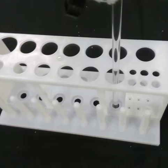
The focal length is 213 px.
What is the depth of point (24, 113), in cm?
29.7
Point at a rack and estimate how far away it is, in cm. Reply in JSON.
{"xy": [82, 62], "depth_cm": 25.1}
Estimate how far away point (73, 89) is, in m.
0.331
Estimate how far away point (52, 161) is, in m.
0.285
